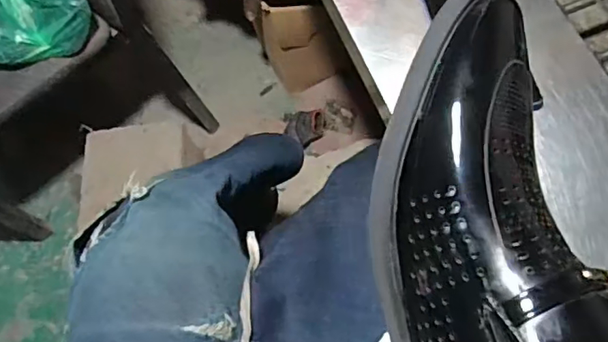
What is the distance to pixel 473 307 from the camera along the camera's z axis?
0.703 ft

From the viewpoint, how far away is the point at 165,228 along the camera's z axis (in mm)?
392

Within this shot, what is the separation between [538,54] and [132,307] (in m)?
0.419

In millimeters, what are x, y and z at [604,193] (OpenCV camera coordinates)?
(265, 19, 463)

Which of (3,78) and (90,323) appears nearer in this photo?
(90,323)

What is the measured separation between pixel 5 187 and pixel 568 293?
48.27 inches

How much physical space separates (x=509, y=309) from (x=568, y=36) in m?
0.399

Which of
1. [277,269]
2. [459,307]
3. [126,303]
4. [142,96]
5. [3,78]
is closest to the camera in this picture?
[459,307]

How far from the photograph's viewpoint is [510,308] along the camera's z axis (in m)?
0.205

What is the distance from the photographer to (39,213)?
122.3 centimetres

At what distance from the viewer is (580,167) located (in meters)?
0.469

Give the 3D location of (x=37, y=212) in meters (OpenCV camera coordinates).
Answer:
(-0.581, 0.086, 1.220)

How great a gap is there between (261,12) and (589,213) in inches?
27.88

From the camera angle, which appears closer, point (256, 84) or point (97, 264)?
point (97, 264)

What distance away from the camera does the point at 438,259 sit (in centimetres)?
22.5

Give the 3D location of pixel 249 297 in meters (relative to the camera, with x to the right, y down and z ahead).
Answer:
(-0.039, 0.093, 0.411)

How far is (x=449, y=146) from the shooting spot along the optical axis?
0.236m

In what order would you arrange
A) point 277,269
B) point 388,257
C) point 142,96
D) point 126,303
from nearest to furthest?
point 388,257 < point 126,303 < point 277,269 < point 142,96

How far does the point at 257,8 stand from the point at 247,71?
13.42 inches

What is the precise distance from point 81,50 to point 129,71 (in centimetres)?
40.2

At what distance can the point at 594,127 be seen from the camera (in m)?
0.469

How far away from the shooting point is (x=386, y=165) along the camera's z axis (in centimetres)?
24.1
